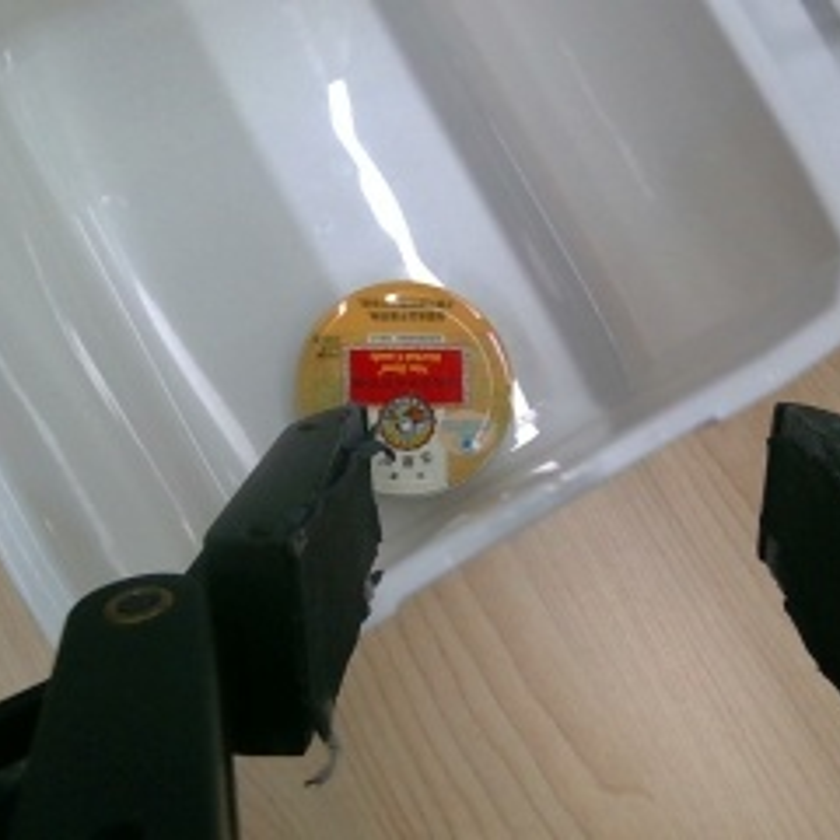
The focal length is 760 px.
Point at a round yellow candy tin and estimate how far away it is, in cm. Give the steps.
Pixel: (404, 355)
Opposite edges: (336, 308), (487, 459)
Size in the image = sqrt((487 - 336)^2 + (459 - 308)^2) = 214 px
True size ≈ 6.7 cm
Distance from the camera = focal length * true size / size in the image = 760 * 6.7 / 214 = 23.8 cm
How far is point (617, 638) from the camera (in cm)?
27.0
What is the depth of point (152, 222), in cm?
26.4
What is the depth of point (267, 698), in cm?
7.3
